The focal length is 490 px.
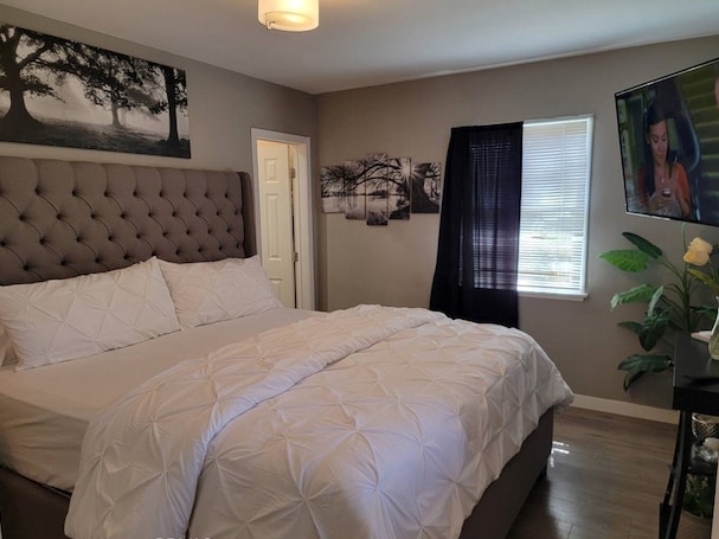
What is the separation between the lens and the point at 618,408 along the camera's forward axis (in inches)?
133

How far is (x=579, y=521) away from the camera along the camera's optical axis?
224 centimetres

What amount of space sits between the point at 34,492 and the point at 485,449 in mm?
1656

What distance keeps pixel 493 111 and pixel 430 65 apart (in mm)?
569

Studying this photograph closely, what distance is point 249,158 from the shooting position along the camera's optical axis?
3.68 meters

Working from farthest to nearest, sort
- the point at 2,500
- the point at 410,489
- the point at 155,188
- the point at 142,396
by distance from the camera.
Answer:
the point at 155,188 > the point at 2,500 > the point at 142,396 > the point at 410,489

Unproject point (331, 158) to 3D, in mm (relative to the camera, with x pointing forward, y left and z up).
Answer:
(4331, 252, 985)

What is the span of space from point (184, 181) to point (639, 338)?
311cm

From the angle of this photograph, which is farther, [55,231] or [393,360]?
[55,231]

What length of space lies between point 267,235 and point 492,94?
2.29 meters

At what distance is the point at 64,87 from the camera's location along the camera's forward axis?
2560 millimetres

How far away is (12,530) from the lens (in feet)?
6.36

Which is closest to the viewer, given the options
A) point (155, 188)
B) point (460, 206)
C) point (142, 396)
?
point (142, 396)

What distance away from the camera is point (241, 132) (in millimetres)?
3602

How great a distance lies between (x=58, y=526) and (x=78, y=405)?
1.46ft

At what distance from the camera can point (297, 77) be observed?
373 centimetres

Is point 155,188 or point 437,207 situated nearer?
point 155,188

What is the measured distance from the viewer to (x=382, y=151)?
4.07 metres

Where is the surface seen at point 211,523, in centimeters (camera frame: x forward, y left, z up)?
(133, 40, -69)

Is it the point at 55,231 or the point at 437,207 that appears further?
the point at 437,207

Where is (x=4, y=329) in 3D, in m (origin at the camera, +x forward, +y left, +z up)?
(2.15, 1.56, -0.27)

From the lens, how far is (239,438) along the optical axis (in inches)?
54.7

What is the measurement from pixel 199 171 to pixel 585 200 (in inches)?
103
